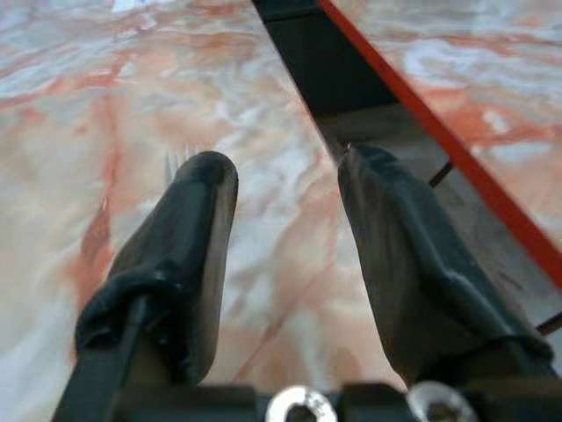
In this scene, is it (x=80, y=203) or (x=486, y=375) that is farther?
(x=80, y=203)

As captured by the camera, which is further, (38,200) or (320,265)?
(38,200)

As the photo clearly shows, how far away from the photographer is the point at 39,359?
0.140 meters

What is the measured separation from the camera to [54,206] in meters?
0.211

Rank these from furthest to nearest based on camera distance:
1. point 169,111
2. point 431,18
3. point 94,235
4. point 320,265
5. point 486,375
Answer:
point 431,18 > point 169,111 > point 94,235 > point 320,265 > point 486,375

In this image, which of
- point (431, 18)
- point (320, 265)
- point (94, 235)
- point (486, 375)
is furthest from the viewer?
point (431, 18)

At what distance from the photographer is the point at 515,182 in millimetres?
170

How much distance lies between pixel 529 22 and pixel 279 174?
0.926 ft

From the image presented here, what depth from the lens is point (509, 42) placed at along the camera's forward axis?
11.14 inches

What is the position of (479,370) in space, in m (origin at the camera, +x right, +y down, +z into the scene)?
(0.038, 0.031, 0.065)

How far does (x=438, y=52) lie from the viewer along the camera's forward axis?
11.10 inches

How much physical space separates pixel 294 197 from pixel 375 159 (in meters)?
0.108

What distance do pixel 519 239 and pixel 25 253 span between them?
25.1cm

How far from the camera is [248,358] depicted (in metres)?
0.133

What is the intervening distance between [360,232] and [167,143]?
190 mm

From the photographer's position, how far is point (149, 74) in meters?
0.347

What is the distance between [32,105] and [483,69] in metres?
0.384

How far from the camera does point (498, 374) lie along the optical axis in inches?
2.41

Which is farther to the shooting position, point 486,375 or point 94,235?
point 94,235

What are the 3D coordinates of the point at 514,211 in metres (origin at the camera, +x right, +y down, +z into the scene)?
(0.116, 0.002, 0.169)

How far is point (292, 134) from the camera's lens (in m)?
0.240

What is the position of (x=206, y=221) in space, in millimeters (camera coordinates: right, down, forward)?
(-14, 3, 69)

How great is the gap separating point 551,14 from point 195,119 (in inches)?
13.13
